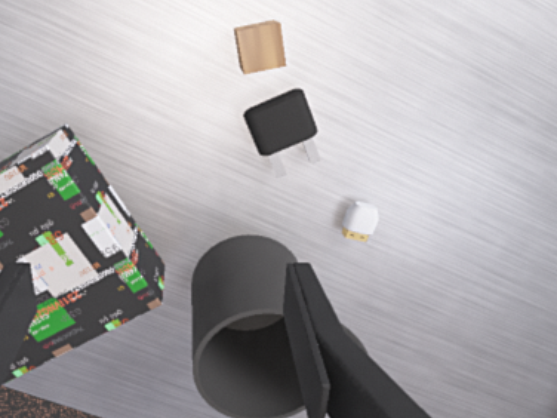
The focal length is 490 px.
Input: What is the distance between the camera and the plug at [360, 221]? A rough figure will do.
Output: Around 0.32 m.
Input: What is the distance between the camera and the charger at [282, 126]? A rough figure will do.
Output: Around 0.28 m.
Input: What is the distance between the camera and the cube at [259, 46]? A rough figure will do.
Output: Around 0.25 m.
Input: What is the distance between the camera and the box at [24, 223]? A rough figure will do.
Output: Around 0.25 m.
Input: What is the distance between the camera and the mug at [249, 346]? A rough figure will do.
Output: Around 0.34 m.
